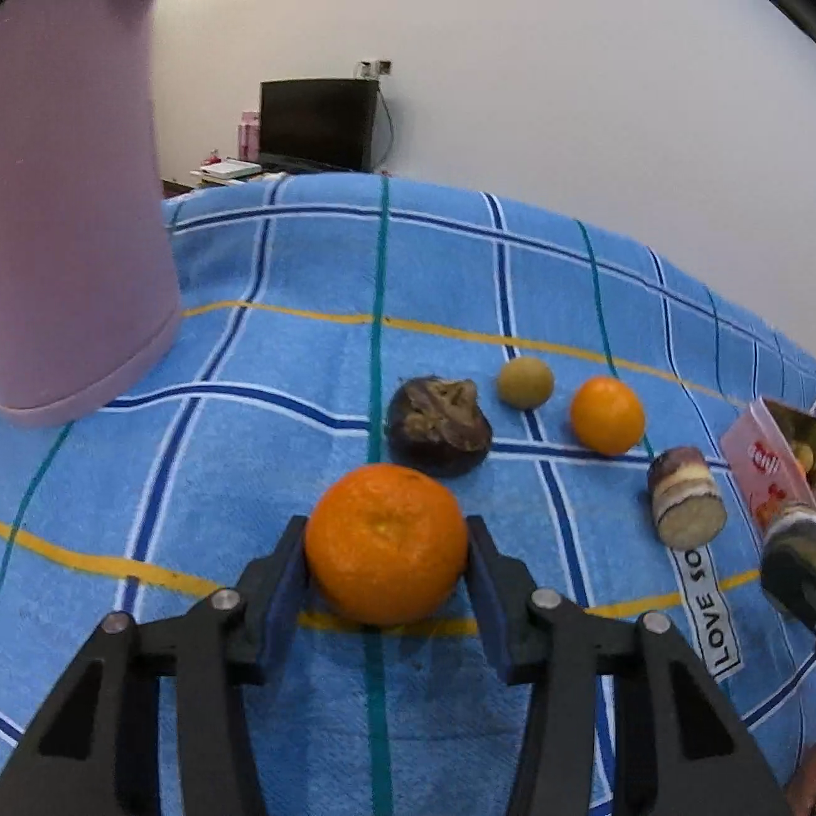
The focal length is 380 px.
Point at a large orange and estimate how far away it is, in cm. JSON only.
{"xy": [387, 543], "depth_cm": 9.1}
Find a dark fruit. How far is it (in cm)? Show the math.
Location: (439, 424)
Edge pixels: (386, 422), (492, 432)
Span in pixels = sqrt((492 - 386)**2 + (432 - 422)**2) = 106 px
True span ~ 4.2 cm
Distance = focal length * true span / span in pixels = 380 * 4.2 / 106 = 15.1 cm
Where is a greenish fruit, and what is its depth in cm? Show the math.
Location: (525, 381)
Edge pixels: (525, 356), (525, 410)
Span in pixels = 410 - 356 = 54 px
True span ~ 2.7 cm
Distance = focal length * true span / span in pixels = 380 * 2.7 / 54 = 19.0 cm
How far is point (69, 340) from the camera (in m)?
0.12
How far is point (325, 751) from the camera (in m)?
0.08
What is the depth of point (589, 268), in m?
0.24
